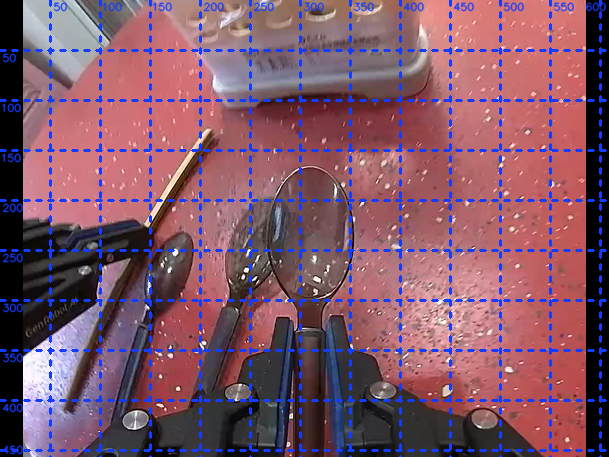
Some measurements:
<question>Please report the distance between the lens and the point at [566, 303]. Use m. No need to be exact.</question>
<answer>0.12 m</answer>
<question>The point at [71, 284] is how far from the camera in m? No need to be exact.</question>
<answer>0.14 m</answer>
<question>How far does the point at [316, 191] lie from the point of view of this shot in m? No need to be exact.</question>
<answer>0.14 m</answer>
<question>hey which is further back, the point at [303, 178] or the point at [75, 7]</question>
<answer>The point at [75, 7]</answer>
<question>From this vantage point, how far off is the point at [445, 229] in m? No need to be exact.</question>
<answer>0.16 m</answer>
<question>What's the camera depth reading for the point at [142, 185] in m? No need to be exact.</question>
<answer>0.24 m</answer>
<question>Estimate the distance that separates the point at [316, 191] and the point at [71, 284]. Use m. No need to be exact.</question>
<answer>0.13 m</answer>
